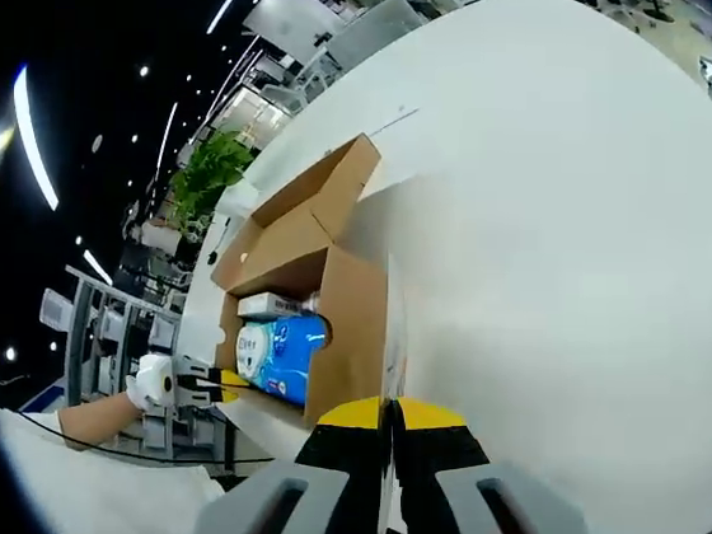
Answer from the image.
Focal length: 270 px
### depth of the point at (449,136)
(in inches)
12.2

### How far is the point at (518,296) from where the picture was taken (inches)?
7.2

### Please give distance of the point at (449,136) from the point at (251,260). (in inches)
14.0

### The point at (321,454) and the point at (581,118): which one is nearer to the camera?
point at (321,454)

